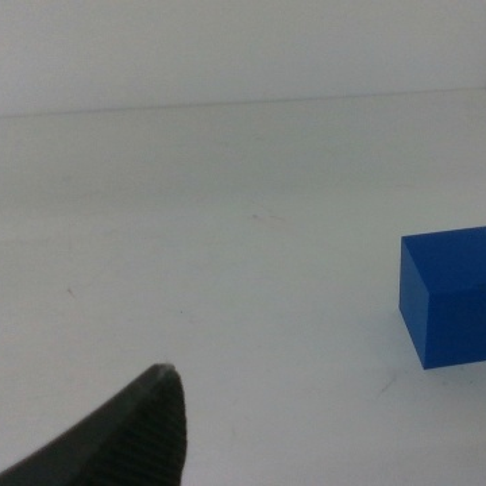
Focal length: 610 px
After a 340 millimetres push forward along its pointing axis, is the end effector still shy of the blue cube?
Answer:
no
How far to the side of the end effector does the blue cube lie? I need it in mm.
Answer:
58 millimetres to the right, roughly.
